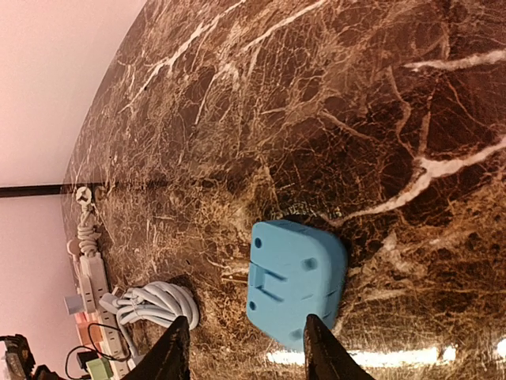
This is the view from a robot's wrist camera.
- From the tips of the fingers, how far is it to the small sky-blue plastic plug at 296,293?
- 0.04 m
